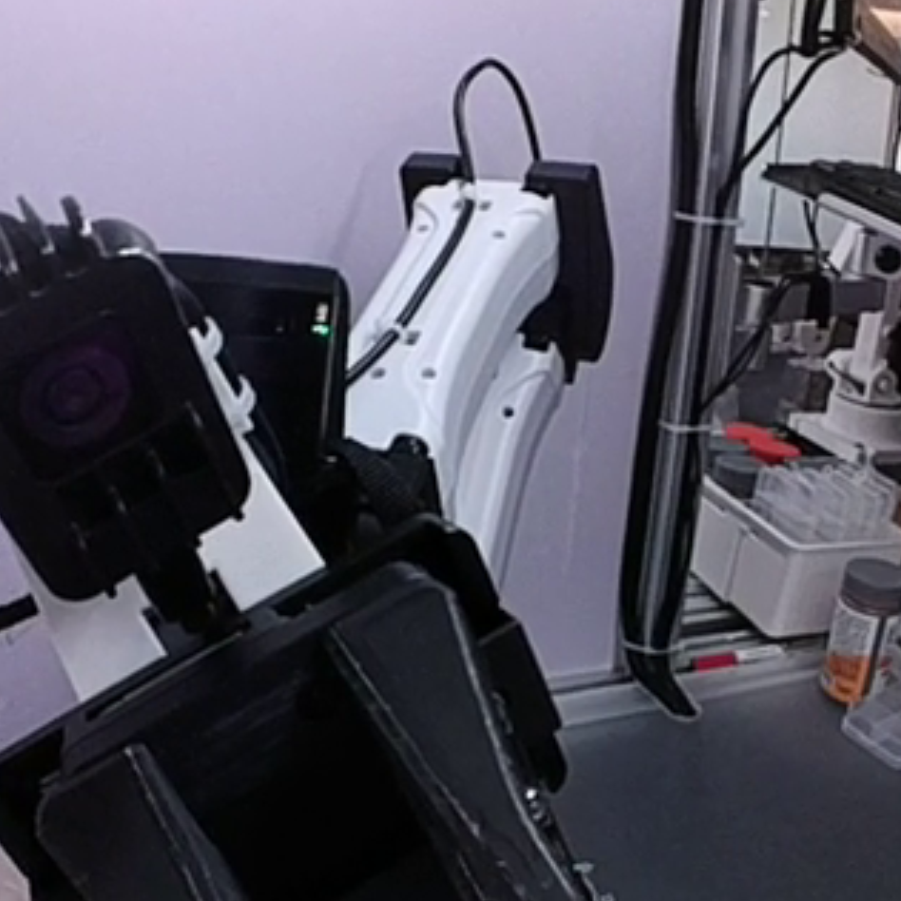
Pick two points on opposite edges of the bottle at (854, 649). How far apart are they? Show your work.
Physical size ≈ 11.1 cm
Opposite edges: (838, 699), (883, 564)
Size in the image = √((883 − 838)² + (699 − 564)²) = 142 px
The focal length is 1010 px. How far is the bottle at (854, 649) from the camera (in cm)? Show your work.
Depth = focal length × physical size ÷ size in the image = 1010 × 11.1 ÷ 142 = 79.0 cm
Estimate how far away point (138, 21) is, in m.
0.47
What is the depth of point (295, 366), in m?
0.23
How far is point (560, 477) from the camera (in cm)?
70.0
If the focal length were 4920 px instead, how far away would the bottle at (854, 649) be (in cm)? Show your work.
Depth = focal length × physical size ÷ size in the image = 4920 × 11.1 ÷ 142 = 384.6 cm
